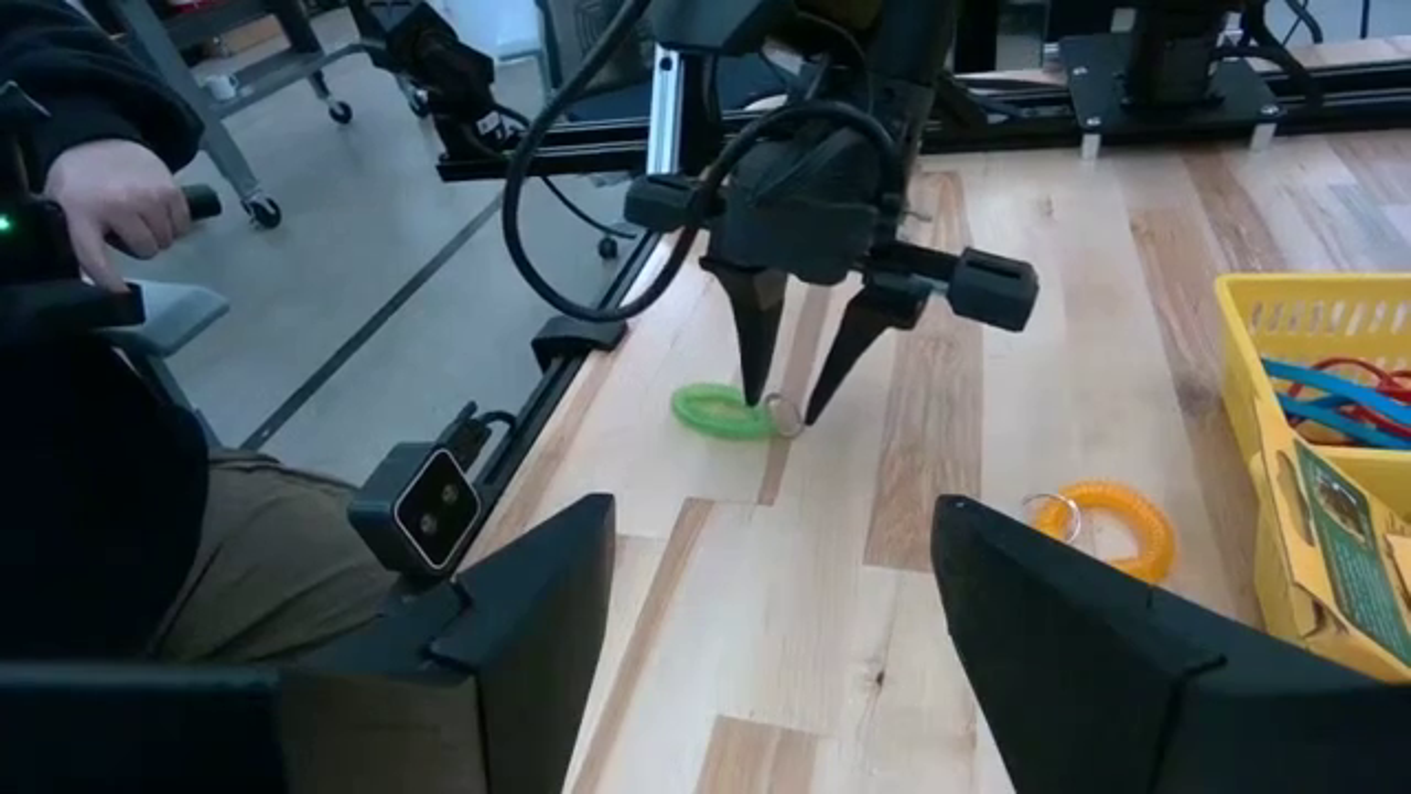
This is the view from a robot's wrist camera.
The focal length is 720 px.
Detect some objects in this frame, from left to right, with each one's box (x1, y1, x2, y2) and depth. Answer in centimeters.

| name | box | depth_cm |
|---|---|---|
| black square camera | [348, 443, 483, 578] | 31.1 |
| orange coil wristband | [1034, 481, 1175, 584] | 28.4 |
| yellow plastic basket | [1217, 273, 1411, 516] | 30.9 |

